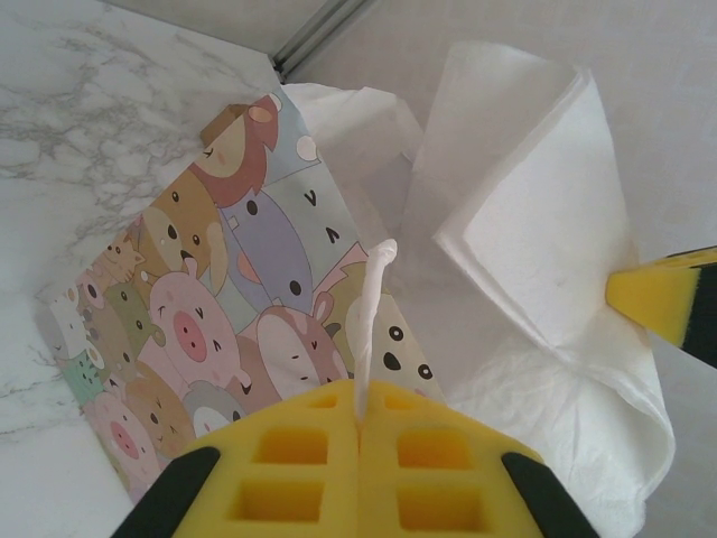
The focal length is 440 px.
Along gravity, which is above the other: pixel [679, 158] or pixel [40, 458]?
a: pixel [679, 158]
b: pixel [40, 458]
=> a
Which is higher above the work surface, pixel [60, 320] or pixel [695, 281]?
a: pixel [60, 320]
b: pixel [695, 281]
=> b
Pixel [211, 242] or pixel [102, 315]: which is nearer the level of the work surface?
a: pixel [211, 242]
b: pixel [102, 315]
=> b
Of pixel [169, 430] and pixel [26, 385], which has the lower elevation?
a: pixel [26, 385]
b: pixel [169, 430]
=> a
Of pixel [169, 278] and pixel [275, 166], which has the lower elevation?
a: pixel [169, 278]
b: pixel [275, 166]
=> a
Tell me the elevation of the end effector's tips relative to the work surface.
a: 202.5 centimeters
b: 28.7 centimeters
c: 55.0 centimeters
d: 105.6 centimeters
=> b
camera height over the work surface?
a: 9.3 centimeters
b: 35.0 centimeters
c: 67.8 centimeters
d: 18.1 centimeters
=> b
